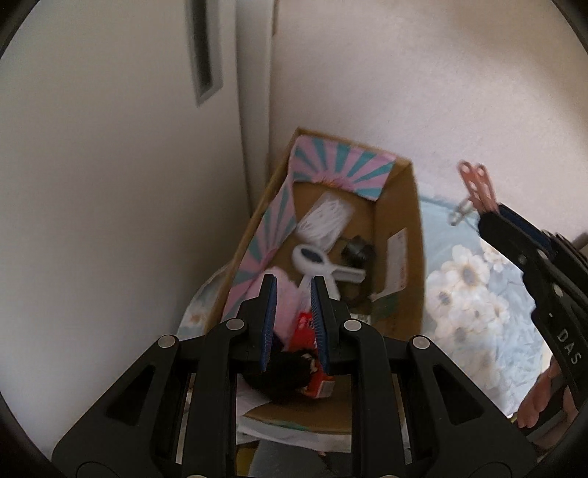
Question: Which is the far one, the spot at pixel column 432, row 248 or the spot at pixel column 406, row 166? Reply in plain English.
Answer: Ranking the spot at pixel column 432, row 248 and the spot at pixel column 406, row 166 by depth, the farther comes out as the spot at pixel column 432, row 248.

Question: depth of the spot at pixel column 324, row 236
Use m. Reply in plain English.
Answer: The spot at pixel column 324, row 236 is at a depth of 0.30 meters.

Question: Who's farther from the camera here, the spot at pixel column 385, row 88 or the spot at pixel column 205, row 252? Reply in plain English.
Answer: From the camera's viewpoint, the farther of the spot at pixel column 385, row 88 and the spot at pixel column 205, row 252 is the spot at pixel column 205, row 252.

